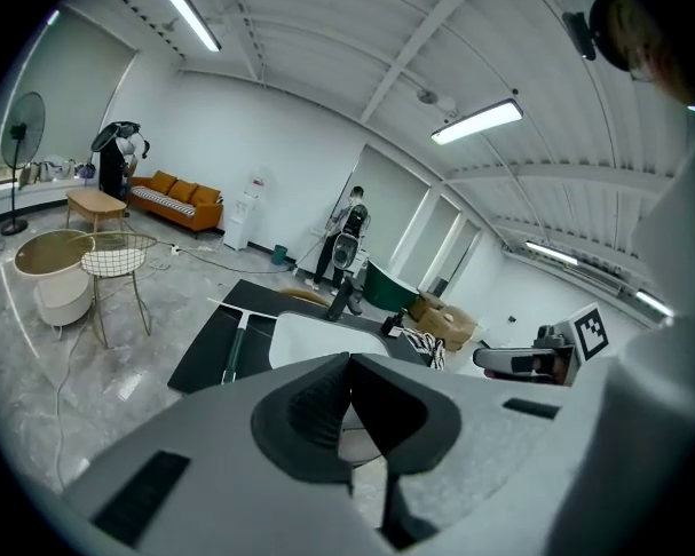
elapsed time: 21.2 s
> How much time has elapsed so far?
21.2 seconds
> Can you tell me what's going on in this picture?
A fisheye view past a gripper's dark jaws shows a black table with a white object on it, in a bright room with a sofa, small tables, a standing fan and people wearing or holding equipment.
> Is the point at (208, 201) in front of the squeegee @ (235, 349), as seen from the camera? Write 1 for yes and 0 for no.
0
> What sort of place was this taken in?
A large indoor room with white walls
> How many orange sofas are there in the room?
There is one orange sofa.
